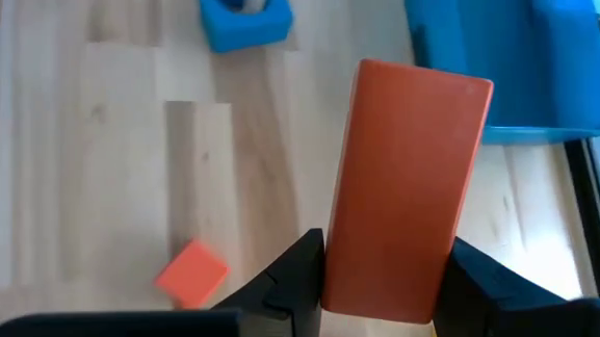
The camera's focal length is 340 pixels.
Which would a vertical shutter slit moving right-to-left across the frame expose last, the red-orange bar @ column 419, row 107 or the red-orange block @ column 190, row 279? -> the red-orange block
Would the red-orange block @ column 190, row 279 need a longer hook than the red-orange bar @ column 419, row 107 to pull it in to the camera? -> yes
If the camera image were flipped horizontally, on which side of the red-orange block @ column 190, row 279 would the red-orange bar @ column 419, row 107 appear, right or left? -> left
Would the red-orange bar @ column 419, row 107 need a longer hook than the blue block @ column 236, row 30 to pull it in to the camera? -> no
